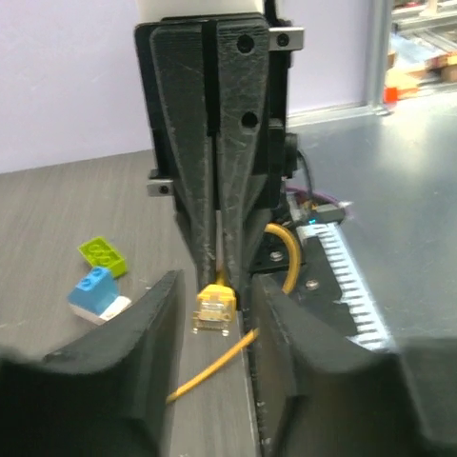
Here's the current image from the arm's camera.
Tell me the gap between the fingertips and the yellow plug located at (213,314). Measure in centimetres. 1.2
